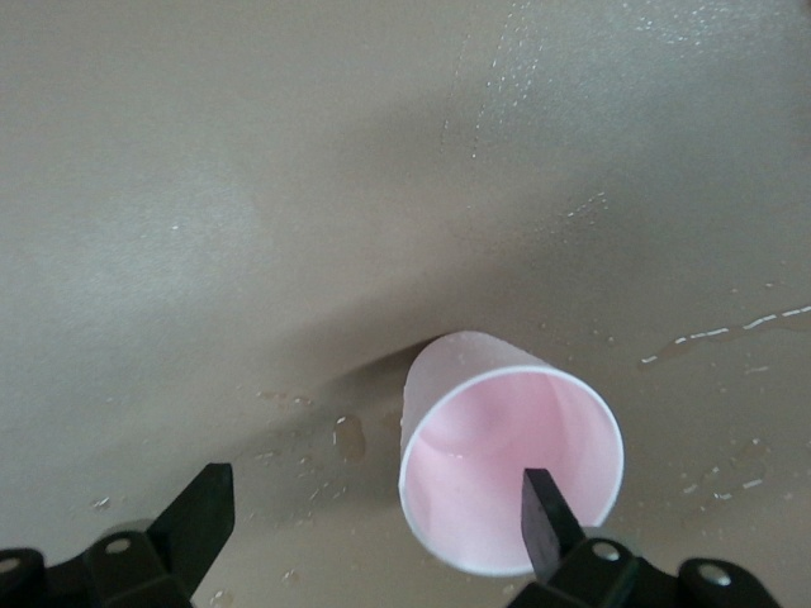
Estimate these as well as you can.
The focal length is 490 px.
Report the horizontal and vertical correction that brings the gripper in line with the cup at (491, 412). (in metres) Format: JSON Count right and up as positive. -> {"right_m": 0.049, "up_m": 0.006}
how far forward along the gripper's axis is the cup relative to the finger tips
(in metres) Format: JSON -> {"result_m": 0.073}
